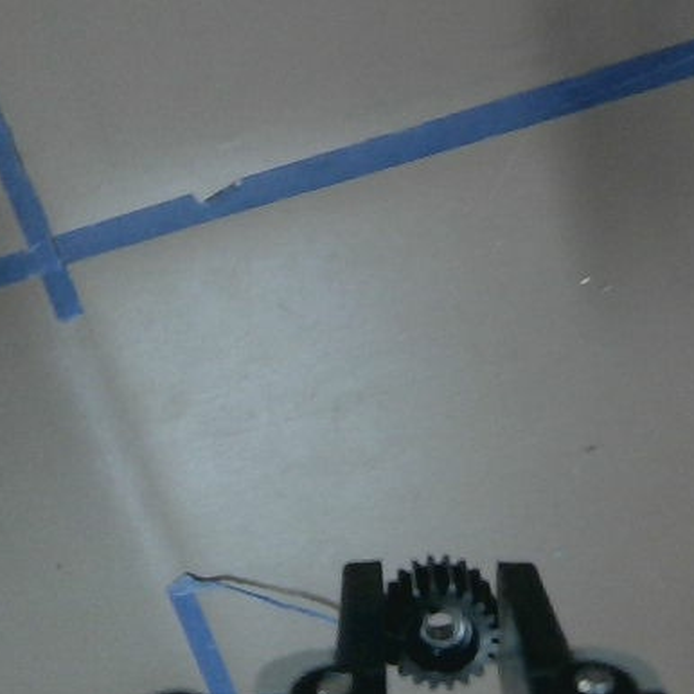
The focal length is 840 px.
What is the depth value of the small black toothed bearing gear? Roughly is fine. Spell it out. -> six inches
